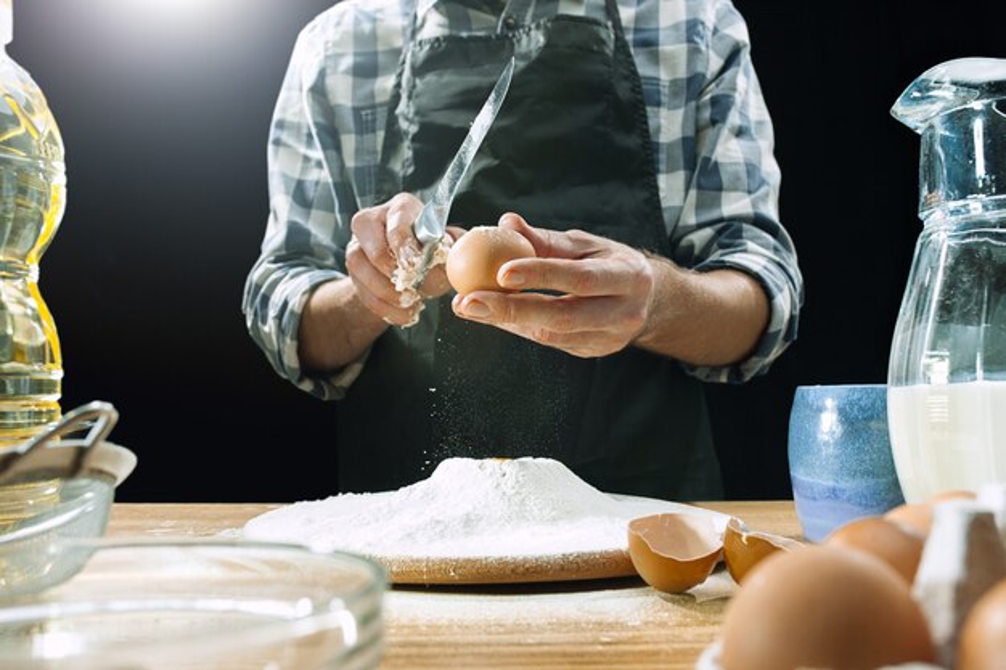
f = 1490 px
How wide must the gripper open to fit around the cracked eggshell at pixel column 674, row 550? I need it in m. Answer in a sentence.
A gripper closing on the cracked eggshell at pixel column 674, row 550 needs an opening of about 0.048 m.
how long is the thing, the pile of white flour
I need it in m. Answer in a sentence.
The maximum extent of the pile of white flour is roughly 0.269 m.
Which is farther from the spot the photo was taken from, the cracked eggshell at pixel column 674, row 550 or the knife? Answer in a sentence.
Of the pair the cracked eggshell at pixel column 674, row 550 and the knife, the one farther out is the knife.
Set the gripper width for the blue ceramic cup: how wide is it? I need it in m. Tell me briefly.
The blue ceramic cup has a width of 0.078 m.
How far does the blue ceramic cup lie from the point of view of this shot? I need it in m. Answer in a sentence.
The z-distance from the camera to the blue ceramic cup is 0.823 m.
